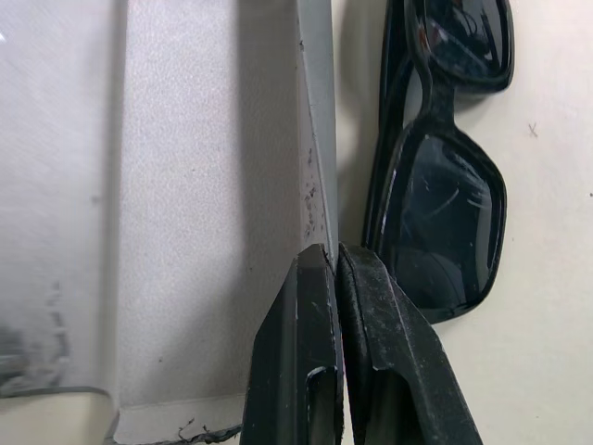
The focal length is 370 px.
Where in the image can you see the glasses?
(445, 233)

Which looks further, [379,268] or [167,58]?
[167,58]

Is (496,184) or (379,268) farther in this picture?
(496,184)

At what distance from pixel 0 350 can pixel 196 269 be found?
6.4cm

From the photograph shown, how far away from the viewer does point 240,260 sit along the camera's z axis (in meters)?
0.115

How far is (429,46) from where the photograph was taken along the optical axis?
0.384 feet

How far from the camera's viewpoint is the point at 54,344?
0.363 ft

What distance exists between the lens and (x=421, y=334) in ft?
0.210

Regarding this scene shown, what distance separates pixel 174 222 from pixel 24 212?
0.048 metres

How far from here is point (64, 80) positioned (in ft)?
0.396

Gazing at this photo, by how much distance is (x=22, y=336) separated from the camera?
110 millimetres

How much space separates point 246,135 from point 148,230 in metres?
0.043

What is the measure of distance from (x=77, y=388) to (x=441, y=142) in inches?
5.45

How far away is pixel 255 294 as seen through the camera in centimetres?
11.4

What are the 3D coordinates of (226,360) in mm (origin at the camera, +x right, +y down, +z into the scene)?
(-21, 41, 110)

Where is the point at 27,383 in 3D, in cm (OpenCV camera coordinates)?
(-8.2, 4.9, 11.0)

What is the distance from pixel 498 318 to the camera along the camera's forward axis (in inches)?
4.92
